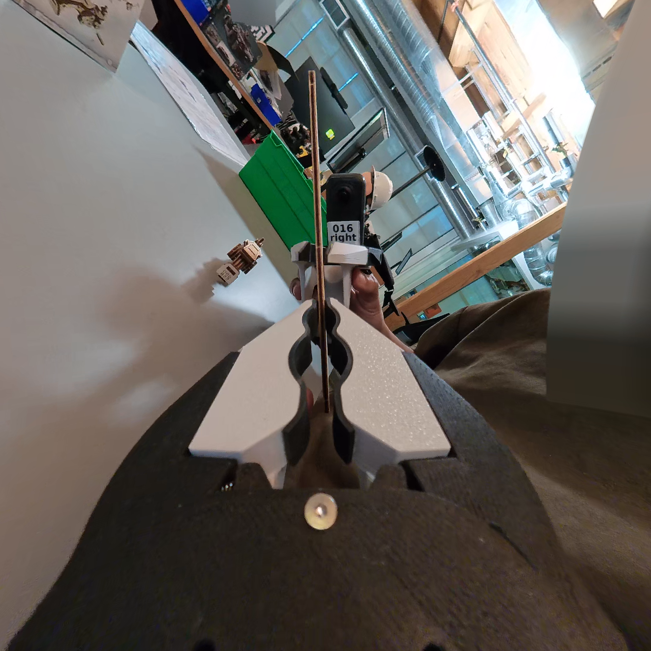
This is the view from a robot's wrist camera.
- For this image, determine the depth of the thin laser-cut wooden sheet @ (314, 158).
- 0.139 m
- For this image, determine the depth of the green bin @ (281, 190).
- 0.517 m
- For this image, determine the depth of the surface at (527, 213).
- 3.329 m
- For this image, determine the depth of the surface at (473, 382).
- 0.286 m
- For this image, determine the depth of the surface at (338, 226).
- 0.325 m
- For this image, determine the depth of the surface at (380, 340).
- 0.101 m
